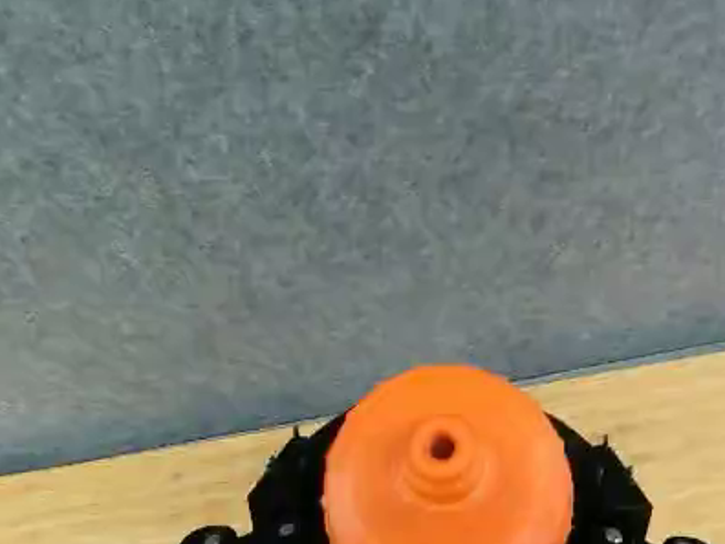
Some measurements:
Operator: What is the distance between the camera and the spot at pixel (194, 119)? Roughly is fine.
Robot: About 0.20m
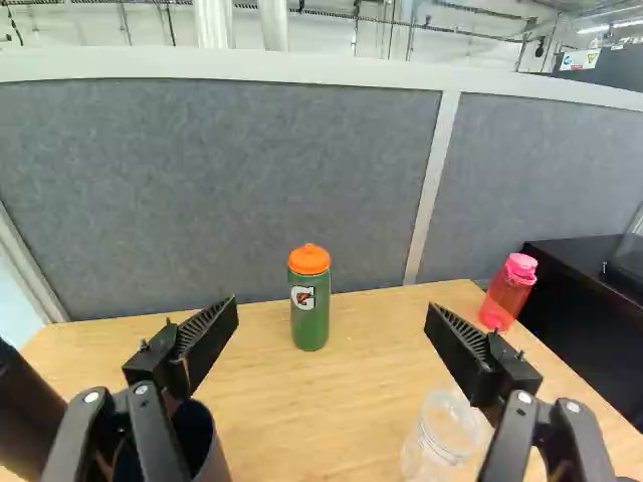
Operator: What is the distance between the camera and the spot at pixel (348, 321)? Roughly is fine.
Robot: About 0.55m
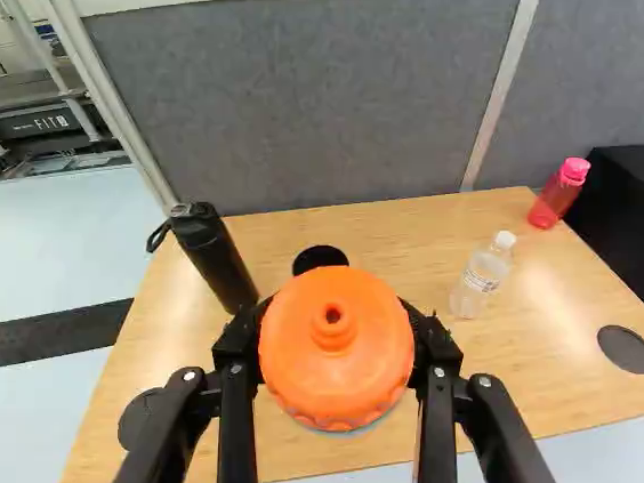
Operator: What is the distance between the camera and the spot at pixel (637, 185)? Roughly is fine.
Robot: About 0.63m
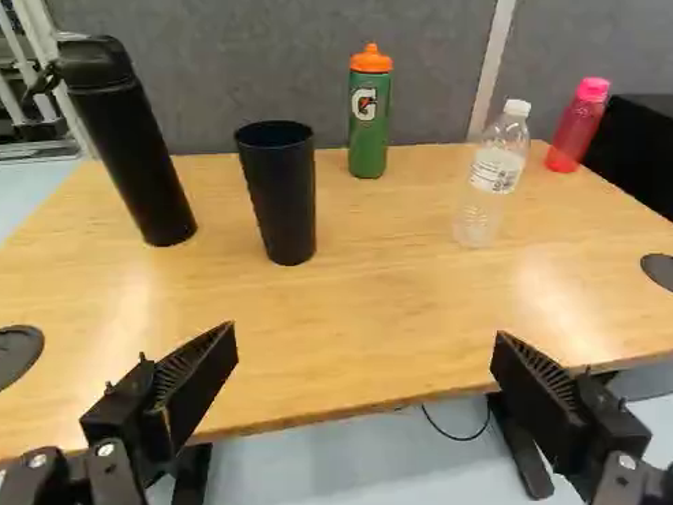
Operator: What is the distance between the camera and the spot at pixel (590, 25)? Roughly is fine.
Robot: About 0.68m
